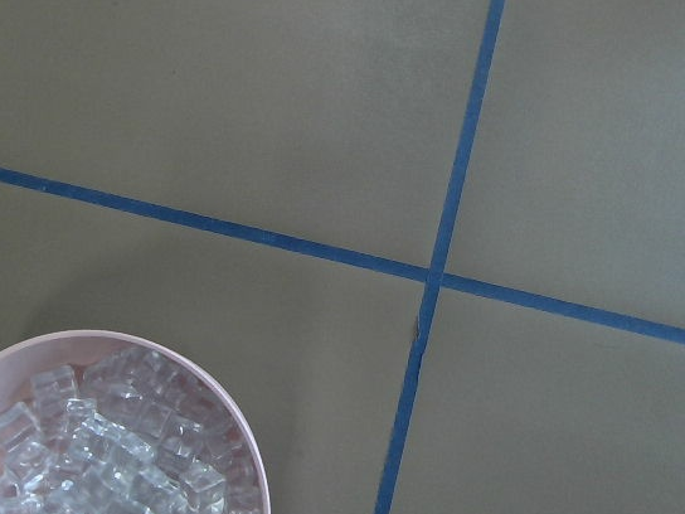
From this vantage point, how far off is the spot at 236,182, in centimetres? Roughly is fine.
Depth: 42 cm.

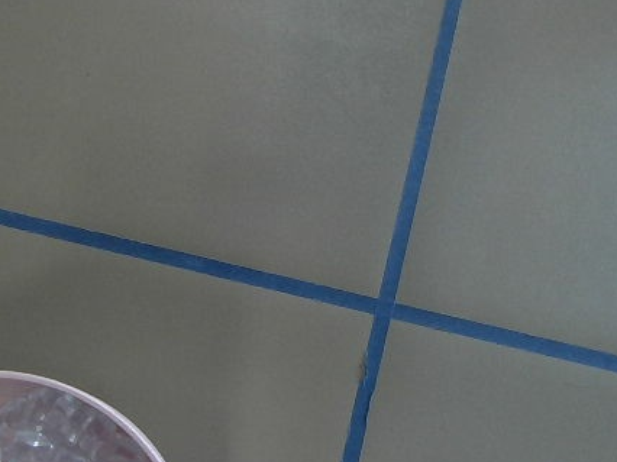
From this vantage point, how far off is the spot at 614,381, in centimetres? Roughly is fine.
Depth: 42 cm.

